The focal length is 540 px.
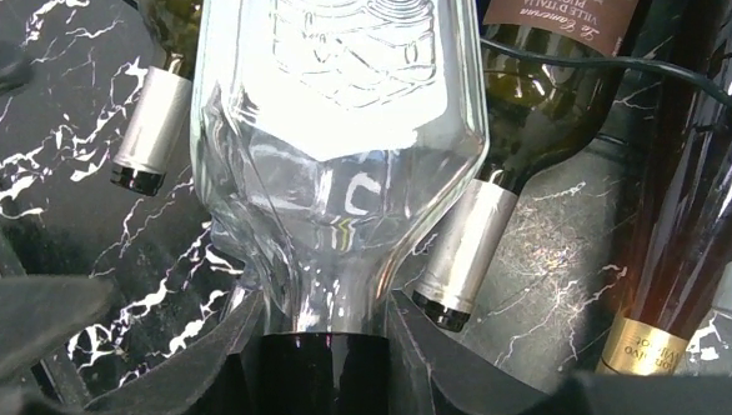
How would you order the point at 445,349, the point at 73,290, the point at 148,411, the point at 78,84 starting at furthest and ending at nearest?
the point at 78,84
the point at 73,290
the point at 445,349
the point at 148,411

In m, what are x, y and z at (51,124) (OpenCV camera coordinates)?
(-0.227, -0.060, 0.379)

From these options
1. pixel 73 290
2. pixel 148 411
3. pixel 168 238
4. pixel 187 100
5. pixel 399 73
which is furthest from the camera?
pixel 168 238

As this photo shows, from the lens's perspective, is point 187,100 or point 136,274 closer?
point 187,100

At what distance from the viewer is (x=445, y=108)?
0.396 ft

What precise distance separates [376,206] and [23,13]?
0.409 m

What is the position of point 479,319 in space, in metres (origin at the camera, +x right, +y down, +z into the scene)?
(0.062, 0.062, 0.299)

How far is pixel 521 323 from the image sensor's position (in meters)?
0.295

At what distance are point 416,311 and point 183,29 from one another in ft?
0.766

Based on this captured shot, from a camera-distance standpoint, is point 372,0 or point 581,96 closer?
point 372,0

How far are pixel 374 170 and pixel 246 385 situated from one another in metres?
0.051

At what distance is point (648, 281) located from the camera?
9.33 inches

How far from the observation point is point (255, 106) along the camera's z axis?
0.113 meters

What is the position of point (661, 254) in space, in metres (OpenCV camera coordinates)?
(0.125, 0.020, 0.236)

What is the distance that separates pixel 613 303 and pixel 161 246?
0.271 meters

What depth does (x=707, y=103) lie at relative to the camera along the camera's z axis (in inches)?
9.19

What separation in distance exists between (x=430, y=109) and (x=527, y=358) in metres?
0.213

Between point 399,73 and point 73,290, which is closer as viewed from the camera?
point 399,73

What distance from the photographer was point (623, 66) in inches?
9.05

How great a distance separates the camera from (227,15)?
117 millimetres

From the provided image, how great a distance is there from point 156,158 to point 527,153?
19.3 cm

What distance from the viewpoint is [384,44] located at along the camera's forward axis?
118mm

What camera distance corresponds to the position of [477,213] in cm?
24.6
